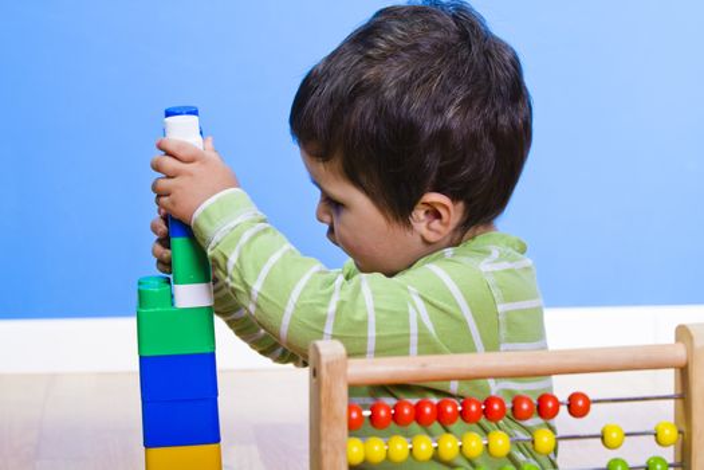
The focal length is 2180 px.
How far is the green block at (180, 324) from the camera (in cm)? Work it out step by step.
Edges: (161, 276), (161, 356)
Real span ≈ 5.5 cm
Span in pixels = 356 − 276 = 80 px
Depth = focal length × real span / span in pixels = 2180 × 5.5 / 80 = 149.9 cm
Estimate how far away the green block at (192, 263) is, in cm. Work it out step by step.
Edges: (190, 236), (190, 284)
Real span ≈ 3.3 cm
Span in pixels = 284 − 236 = 48 px
Depth = focal length × real span / span in pixels = 2180 × 3.3 / 48 = 149.9 cm
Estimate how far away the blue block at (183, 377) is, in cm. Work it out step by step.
Edges: (140, 379), (216, 375)
Real span ≈ 5.3 cm
Span in pixels = √((216 − 140)² + (379 − 375)²) = 76 px
Depth = focal length × real span / span in pixels = 2180 × 5.3 / 76 = 152.0 cm
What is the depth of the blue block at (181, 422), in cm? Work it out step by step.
Edges: (142, 424), (218, 420)
Real span ≈ 5.3 cm
Span in pixels = √((218 − 142)² + (424 − 420)²) = 76 px
Depth = focal length × real span / span in pixels = 2180 × 5.3 / 76 = 152.0 cm
